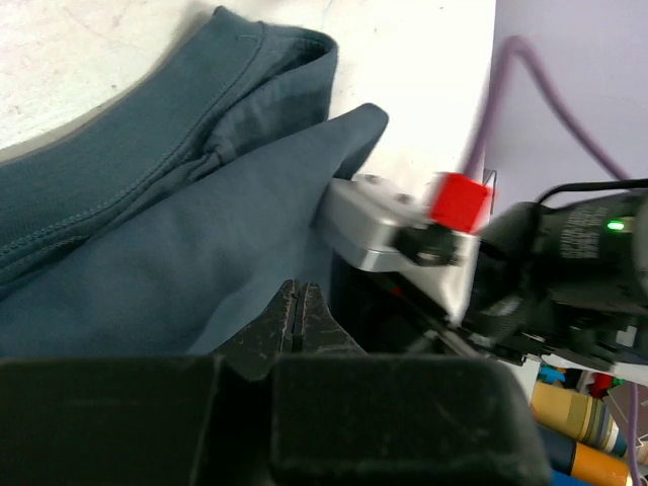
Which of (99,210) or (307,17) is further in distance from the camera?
(307,17)

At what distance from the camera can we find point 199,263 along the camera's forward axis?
13.2cm

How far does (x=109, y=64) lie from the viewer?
0.424 ft

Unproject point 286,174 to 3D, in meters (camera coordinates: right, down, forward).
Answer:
(-0.012, -0.029, 0.158)

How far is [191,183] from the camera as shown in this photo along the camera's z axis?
0.497 ft

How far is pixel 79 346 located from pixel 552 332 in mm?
256

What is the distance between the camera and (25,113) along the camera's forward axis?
0.11 m

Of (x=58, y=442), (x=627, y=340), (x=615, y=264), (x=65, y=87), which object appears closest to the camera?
(x=58, y=442)

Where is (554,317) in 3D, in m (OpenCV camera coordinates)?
(0.150, 0.044, 0.248)

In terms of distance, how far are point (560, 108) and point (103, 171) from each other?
2.088ft

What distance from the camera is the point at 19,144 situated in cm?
11.4

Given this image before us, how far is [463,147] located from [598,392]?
10.080 feet

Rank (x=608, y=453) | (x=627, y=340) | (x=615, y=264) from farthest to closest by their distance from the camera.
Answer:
(x=608, y=453)
(x=627, y=340)
(x=615, y=264)

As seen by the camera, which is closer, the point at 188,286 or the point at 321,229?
the point at 188,286

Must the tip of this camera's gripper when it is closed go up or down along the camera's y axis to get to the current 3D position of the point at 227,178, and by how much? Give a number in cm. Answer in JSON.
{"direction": "up", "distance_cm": 4.2}

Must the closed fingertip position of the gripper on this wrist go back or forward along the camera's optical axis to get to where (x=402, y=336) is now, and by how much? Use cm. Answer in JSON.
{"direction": "forward", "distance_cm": 3.5}

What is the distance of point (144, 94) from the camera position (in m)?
0.14

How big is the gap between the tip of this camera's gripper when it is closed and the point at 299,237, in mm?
33

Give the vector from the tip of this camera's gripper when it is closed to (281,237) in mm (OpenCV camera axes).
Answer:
(-9, -21, 12)

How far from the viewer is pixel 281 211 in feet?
0.52

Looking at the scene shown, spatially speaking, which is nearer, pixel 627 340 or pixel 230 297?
pixel 230 297

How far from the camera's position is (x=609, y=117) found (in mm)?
548

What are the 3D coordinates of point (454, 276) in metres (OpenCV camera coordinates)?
(0.063, 0.014, 0.180)

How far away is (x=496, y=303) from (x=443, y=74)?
269 millimetres

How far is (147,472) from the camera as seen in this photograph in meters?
0.03

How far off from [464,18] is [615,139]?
1.073ft

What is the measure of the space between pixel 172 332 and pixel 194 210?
0.04 m
